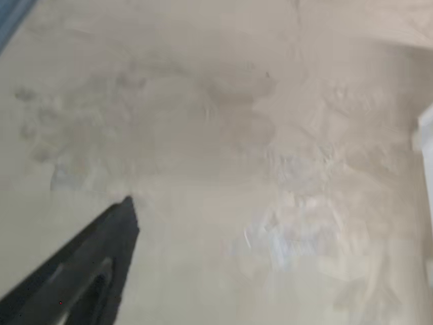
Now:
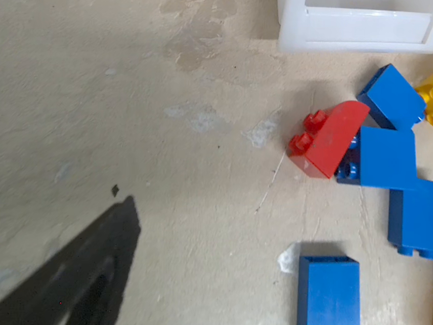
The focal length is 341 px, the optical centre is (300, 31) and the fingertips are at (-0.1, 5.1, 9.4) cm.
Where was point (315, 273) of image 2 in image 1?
out of view
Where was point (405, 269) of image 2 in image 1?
out of view
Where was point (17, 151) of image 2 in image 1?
out of view
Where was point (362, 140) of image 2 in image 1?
out of view
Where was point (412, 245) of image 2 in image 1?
out of view
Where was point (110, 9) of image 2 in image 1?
[290, 302]
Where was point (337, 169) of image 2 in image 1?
out of view
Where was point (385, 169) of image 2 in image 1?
out of view
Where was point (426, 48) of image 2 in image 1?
out of view
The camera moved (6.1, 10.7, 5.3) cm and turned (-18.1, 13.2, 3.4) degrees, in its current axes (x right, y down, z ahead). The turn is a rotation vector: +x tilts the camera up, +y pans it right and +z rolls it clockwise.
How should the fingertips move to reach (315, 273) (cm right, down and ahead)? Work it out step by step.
Same point in image 1: out of view, so can't triangulate
Depth ≈ 18.8 cm
Right of the camera ≈ 0.8 cm
Down from the camera ≈ 12.5 cm
From the fingertips = (right, down, depth) − fingertips = (0.8, 12.5, 18.8) − (-0.1, 5.1, 9.4) = (0.9, 7.4, 9.4) cm
Would the fingertips close on that exact spot? no
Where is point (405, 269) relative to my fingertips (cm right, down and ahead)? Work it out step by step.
Same point in image 1: out of view, so can't triangulate
Depth ≈ 22.0 cm
Right of the camera ≈ 6.8 cm
Down from the camera ≈ 14.4 cm
From the fingertips = (right, down, depth) − fingertips = (6.8, 14.4, 22.0) − (-0.1, 5.1, 9.4) = (6.9, 9.3, 12.6) cm
Would the fingertips close on that exact spot? no
